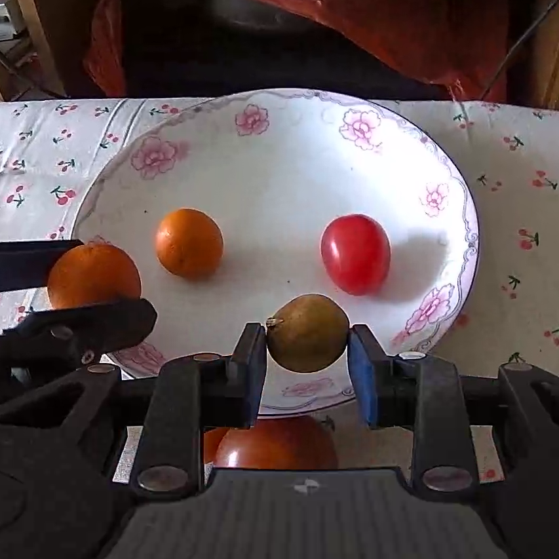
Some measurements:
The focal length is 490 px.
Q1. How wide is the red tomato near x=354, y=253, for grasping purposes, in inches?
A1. Approximately 1.1in.

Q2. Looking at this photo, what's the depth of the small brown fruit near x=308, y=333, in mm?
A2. The depth is 133mm.

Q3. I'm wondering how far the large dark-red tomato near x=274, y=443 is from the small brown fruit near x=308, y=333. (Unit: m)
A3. About 0.041m, straight-line.

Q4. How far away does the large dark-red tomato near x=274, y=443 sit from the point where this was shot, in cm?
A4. The camera is 14.2cm from the large dark-red tomato near x=274, y=443.

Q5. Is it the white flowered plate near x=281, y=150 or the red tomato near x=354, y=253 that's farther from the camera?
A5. The white flowered plate is deeper.

